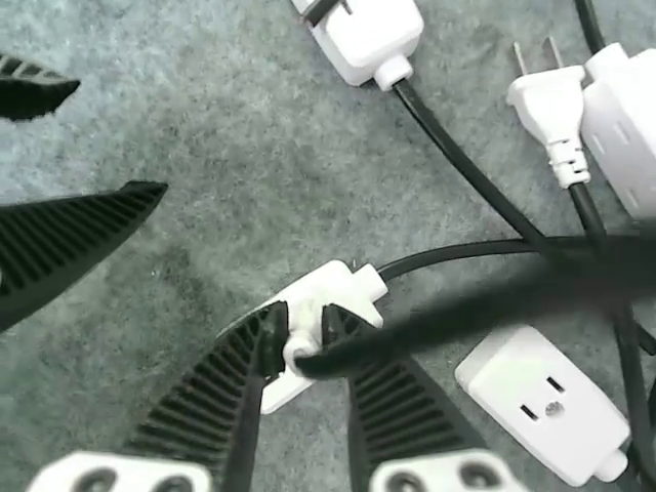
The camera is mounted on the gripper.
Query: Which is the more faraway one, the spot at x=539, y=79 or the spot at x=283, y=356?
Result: The spot at x=539, y=79 is further away.
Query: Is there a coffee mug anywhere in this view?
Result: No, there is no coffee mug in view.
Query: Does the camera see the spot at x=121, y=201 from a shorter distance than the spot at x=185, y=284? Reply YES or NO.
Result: YES
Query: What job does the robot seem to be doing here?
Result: Handling electrical plugs and sockets
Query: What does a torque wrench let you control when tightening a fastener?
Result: How much turning force is applied
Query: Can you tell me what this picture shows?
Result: Black ribbed gripper fingers reach over a mottled gray-green surface scattered with white electrical plugs and outlet blocks on black cords.
